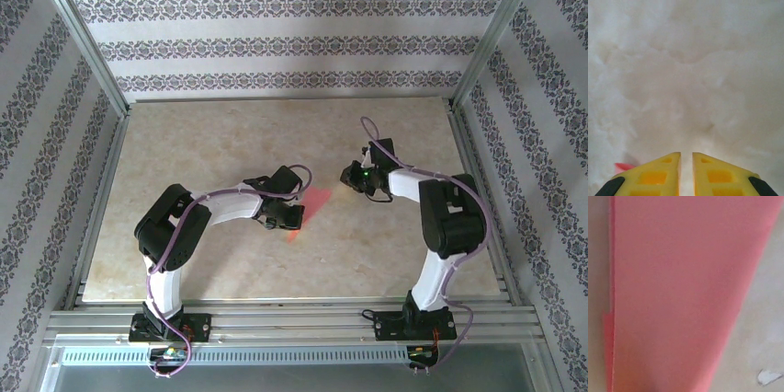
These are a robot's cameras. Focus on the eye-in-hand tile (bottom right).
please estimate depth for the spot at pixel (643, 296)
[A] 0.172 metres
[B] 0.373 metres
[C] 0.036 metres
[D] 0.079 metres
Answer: [D]
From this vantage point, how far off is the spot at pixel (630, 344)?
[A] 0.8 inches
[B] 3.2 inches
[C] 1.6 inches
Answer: [B]
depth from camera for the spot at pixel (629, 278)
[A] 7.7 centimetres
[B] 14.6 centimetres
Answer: [A]
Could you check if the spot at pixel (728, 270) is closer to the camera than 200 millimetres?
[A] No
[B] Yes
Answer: [B]
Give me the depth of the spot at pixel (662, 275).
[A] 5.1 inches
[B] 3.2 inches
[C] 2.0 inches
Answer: [B]
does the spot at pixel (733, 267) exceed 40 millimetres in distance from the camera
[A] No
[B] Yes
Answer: [B]
